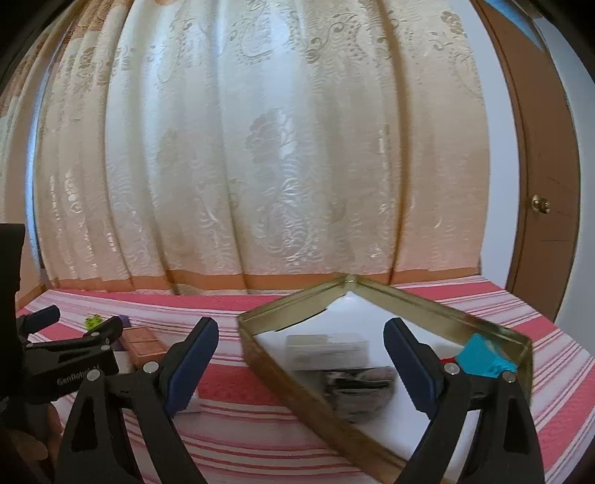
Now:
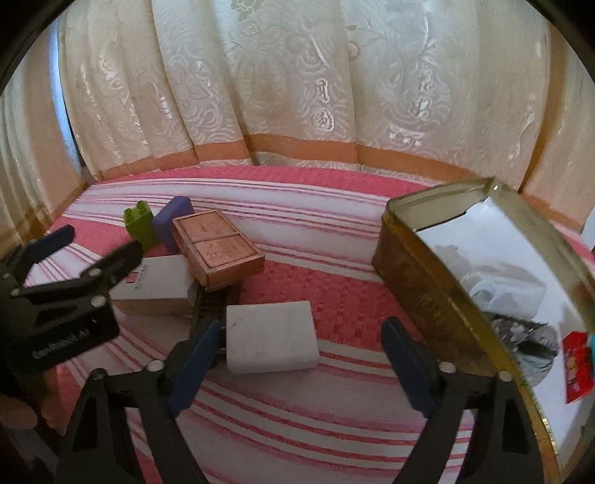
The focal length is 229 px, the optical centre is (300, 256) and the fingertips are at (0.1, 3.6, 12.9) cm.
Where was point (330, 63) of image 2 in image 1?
[215, 217]
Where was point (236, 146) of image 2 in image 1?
[160, 279]
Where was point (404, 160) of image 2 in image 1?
[280, 280]
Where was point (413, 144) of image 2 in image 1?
[284, 266]
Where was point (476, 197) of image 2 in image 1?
[336, 294]
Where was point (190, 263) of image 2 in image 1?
[129, 354]
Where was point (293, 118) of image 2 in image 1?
[197, 258]
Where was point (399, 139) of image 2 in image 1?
[273, 265]
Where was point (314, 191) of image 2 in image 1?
[212, 313]
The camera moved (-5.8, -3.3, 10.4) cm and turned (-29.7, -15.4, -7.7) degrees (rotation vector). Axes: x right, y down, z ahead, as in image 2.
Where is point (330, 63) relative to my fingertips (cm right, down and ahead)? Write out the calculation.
In image 1: (215, 217)
Lens distortion: too large to triangulate
Depth ≈ 18.0 cm
Right of the camera ≈ 3.2 cm
Down from the camera ≈ -20.8 cm
Offset = (right, down, depth) - fingertips = (3.2, -20.8, 18.0) - (0.1, 3.6, 12.9) = (3.1, -24.4, 5.1) cm
Between the fingers? no
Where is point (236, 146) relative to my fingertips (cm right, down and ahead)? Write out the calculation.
In image 1: (160, 279)
Lens distortion: too large to triangulate
Depth ≈ 29.0 cm
Right of the camera ≈ -9.0 cm
Down from the camera ≈ -15.7 cm
Offset = (right, down, depth) - fingertips = (-9.0, -15.7, 29.0) - (0.1, 3.6, 12.9) = (-9.1, -19.3, 16.1) cm
Between the fingers? no
